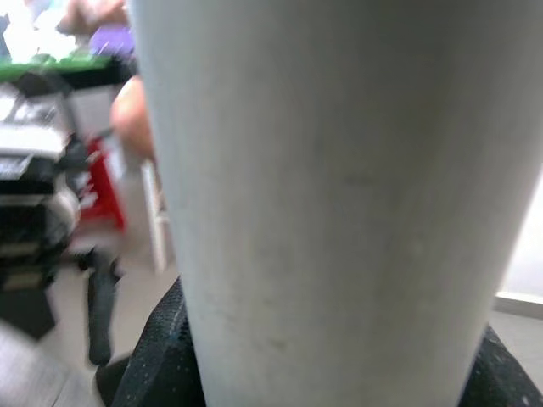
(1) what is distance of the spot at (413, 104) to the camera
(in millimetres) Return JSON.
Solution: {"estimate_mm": 42}
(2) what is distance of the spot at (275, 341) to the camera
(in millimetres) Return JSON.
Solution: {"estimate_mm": 59}
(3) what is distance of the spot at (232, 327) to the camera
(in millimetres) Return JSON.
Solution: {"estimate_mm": 60}
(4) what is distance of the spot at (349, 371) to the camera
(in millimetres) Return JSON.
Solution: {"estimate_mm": 60}
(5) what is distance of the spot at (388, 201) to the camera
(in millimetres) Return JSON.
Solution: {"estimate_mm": 47}
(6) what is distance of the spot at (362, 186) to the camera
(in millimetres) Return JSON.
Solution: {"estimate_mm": 46}
